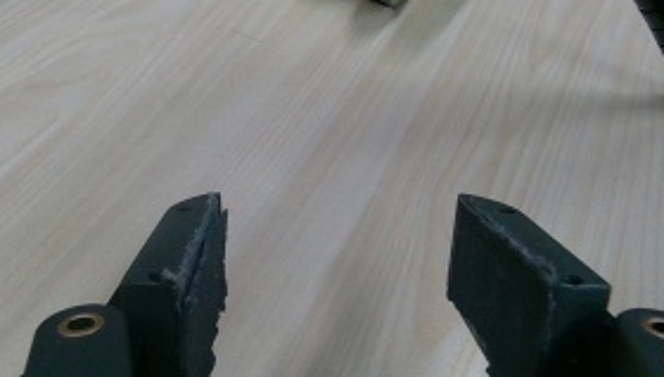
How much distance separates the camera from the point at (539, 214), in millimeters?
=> 199 mm or so.
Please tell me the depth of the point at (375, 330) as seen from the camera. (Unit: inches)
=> About 6.3 in.
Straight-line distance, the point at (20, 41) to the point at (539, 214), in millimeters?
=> Around 231 mm, point to point.
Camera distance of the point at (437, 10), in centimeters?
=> Roughly 27.3 cm from the viewpoint.
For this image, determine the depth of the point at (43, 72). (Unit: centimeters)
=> The depth is 21.1 cm.
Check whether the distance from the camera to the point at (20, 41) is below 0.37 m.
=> yes
